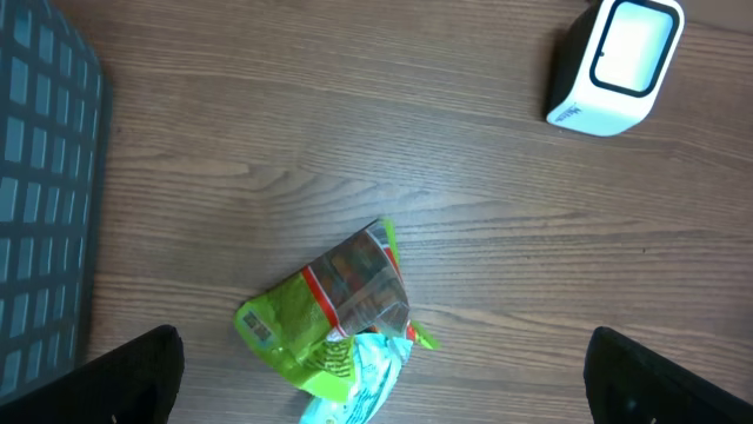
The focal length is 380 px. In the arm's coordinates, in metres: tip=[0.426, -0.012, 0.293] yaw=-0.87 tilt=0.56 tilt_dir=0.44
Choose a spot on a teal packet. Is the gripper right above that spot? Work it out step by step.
Teal packet: pixel (380, 351)
Going straight down, the gripper lands at: (331, 272)
Offset right in the image: about 0.046 m
Offset up in the image: about -0.071 m
Image right, in the arm's axes = (cos(yaw), sin(yaw)) = (cos(-0.87), sin(-0.87)) = (0.645, -0.764)
Image up, in the arm's axes = (-sin(yaw), cos(yaw)) = (0.764, 0.645)
Move = offset right * image right + offset up * image up = 0.046 * (0.645, -0.764) + (-0.071) * (0.764, 0.645) = (-0.025, -0.081) m
Target = tip + move = (0.426, -0.012) + (-0.025, -0.081) = (0.401, -0.093) m
Length of the move = sqrt((-0.025)^2 + (-0.081)^2) = 0.085 m
Lined up (within 0.02 m)? 0.085 >= 0.02, so no
